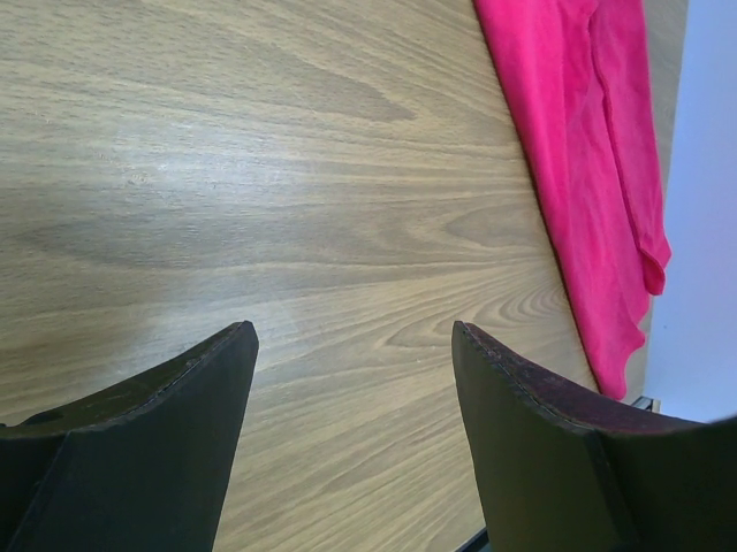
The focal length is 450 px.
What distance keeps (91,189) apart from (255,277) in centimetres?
7.0

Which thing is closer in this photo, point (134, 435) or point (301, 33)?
point (134, 435)

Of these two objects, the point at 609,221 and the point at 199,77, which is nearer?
the point at 199,77

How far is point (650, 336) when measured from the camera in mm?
692

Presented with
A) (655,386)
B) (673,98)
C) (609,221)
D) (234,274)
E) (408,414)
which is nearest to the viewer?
(234,274)

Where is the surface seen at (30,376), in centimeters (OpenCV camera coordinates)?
(-11.0, 3.0, 14.4)

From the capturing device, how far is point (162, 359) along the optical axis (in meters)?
0.173

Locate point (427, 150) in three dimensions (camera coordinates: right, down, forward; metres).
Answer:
(0.033, -0.078, 0.266)

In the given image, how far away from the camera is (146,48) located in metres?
0.156

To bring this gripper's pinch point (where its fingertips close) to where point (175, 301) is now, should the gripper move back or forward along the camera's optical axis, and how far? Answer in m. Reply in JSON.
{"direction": "forward", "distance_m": 0.024}

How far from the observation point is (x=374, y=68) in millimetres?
230

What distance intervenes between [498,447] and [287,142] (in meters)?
0.154

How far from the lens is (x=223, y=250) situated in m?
0.185

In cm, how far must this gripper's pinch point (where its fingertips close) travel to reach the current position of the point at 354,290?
9.0

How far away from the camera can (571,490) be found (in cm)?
6.6

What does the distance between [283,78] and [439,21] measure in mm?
118

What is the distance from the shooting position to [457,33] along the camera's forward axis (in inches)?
10.71

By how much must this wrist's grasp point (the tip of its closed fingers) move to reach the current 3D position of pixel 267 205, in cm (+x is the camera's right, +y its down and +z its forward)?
(-4.0, -5.0, 4.7)

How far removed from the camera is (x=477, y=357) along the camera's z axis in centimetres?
12.2

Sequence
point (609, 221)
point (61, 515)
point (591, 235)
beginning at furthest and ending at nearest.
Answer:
point (609, 221) → point (591, 235) → point (61, 515)

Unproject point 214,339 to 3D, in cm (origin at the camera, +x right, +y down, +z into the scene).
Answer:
(-4.4, 1.6, 12.6)

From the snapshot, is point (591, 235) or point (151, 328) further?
point (591, 235)

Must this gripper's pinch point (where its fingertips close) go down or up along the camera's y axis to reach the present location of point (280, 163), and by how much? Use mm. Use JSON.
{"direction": "up", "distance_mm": 69}

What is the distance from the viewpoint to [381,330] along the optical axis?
25.7 cm

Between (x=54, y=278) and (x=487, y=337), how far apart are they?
5.42 inches

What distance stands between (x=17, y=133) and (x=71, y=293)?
51 mm

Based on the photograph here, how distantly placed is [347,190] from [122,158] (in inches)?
4.07
